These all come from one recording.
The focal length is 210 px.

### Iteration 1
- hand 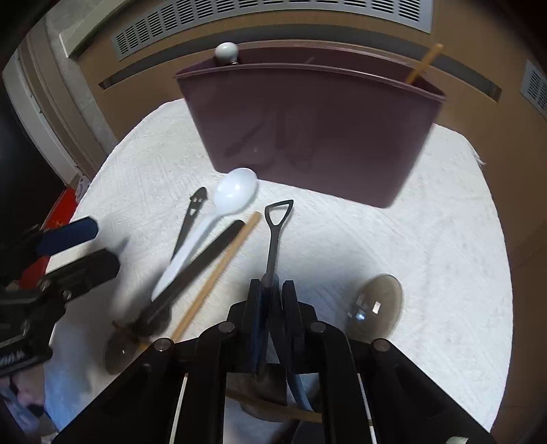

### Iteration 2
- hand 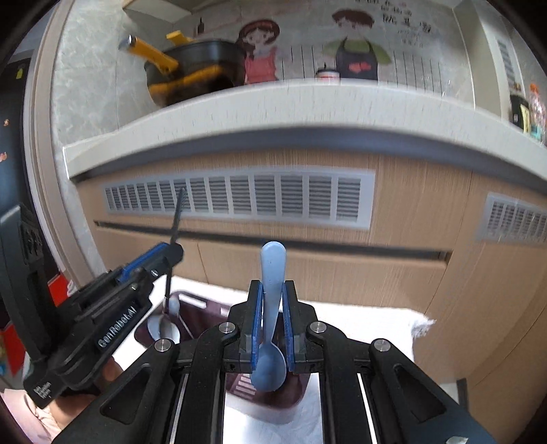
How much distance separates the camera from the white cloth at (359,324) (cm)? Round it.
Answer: 29
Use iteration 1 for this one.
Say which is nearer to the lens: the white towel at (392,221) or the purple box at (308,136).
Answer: purple box
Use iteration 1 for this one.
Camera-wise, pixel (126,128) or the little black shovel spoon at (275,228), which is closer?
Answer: little black shovel spoon at (275,228)
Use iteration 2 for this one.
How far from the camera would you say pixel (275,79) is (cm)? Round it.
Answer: 67
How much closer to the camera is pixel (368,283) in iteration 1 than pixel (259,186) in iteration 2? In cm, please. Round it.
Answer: 17
